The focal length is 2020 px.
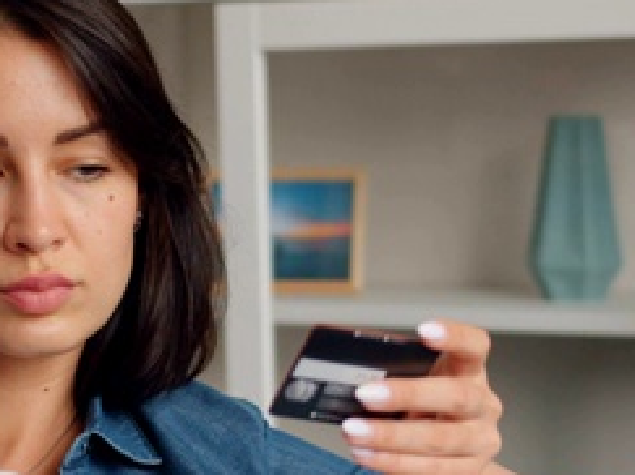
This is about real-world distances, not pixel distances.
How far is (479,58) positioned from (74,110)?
1638 millimetres

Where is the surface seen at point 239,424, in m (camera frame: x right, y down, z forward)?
(-0.05, 0.12, 1.25)

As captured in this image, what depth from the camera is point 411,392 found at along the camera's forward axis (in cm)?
100

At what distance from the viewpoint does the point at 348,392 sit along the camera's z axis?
1.01 metres

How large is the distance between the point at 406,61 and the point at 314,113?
153 millimetres

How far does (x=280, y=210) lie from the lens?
270 cm

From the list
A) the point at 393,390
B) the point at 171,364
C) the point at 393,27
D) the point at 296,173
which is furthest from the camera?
the point at 296,173

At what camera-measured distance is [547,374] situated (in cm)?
272

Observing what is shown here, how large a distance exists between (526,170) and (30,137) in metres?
1.66

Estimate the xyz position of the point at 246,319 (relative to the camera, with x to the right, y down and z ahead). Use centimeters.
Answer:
(-8, 10, 240)

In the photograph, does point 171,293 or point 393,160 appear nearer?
point 171,293

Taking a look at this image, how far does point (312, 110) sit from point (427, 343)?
181 centimetres

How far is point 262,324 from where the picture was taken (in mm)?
2397

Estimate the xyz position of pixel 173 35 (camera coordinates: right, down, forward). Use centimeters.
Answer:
(-20, -29, 285)

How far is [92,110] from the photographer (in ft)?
3.69

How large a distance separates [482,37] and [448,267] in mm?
570

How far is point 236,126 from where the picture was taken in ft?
7.85

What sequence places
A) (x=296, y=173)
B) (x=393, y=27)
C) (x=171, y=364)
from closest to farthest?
(x=171, y=364), (x=393, y=27), (x=296, y=173)

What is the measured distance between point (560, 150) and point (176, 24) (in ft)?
2.05

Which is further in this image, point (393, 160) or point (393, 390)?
point (393, 160)

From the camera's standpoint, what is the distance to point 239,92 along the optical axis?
239 cm

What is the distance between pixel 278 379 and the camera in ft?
8.43

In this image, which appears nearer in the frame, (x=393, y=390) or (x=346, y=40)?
(x=393, y=390)
